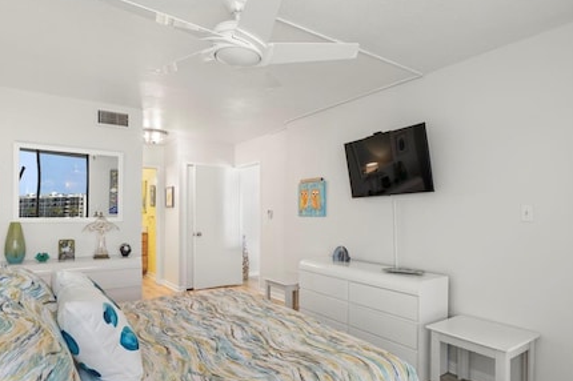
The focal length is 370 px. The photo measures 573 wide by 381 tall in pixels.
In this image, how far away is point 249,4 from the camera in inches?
64.8

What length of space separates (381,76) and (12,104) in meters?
3.52

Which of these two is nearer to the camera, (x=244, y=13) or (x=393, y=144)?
(x=244, y=13)

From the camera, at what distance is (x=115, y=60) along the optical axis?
10.3 feet

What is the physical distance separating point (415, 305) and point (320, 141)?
2.37 meters

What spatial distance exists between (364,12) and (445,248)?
1943 mm

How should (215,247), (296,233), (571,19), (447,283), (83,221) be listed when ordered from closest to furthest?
(571,19), (447,283), (83,221), (296,233), (215,247)

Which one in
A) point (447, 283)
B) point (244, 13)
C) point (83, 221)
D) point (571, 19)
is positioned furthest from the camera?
point (83, 221)

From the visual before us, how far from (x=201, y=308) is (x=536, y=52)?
2.92 metres

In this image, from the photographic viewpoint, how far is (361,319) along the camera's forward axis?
3145 millimetres

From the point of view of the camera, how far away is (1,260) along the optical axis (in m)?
3.73

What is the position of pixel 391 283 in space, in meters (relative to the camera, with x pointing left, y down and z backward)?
(-0.86, 0.76, -2.92)

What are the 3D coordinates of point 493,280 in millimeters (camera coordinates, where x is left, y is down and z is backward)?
(-1595, 692, -2693)

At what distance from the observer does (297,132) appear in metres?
4.91

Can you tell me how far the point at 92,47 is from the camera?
9.61ft

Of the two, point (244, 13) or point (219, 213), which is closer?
point (244, 13)

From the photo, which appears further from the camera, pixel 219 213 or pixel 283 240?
pixel 219 213

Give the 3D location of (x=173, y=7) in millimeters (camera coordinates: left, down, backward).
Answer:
(650, -1068, -2359)

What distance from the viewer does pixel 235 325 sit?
2.19 metres

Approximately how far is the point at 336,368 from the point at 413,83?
2701mm

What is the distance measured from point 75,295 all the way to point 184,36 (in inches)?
70.7

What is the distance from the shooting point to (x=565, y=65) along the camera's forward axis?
2384mm

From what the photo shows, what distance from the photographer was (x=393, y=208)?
3527mm
